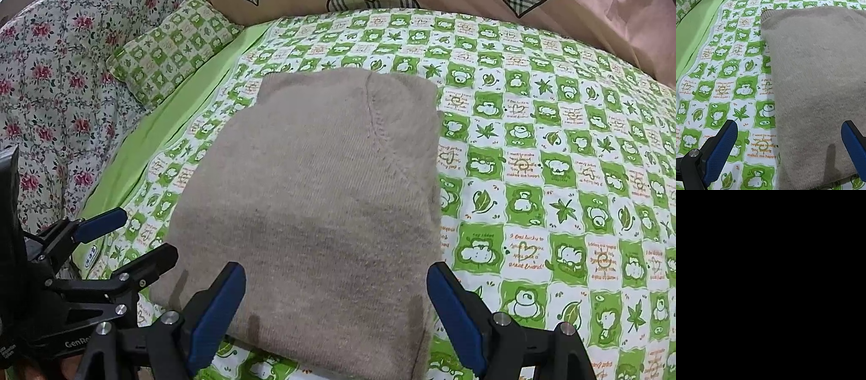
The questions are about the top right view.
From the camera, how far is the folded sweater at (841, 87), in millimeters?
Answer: 159
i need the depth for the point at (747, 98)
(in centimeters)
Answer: 23.9
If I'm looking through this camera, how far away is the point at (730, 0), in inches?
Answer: 16.6
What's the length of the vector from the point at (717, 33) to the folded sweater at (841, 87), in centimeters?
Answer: 33.2
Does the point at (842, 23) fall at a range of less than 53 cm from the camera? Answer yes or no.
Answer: yes
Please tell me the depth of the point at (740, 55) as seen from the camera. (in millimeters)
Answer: 295
